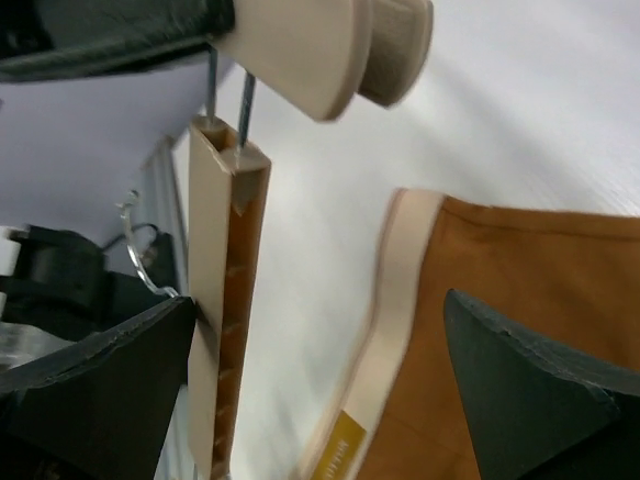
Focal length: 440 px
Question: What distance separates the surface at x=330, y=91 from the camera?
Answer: 7 centimeters

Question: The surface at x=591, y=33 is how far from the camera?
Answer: 23 centimeters

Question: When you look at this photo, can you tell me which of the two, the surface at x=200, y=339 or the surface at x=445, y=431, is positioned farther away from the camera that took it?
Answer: The surface at x=445, y=431

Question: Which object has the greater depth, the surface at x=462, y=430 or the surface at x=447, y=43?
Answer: The surface at x=447, y=43

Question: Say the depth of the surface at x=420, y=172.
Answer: 28 centimeters

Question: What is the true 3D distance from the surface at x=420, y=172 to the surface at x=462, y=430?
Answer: 16 centimeters

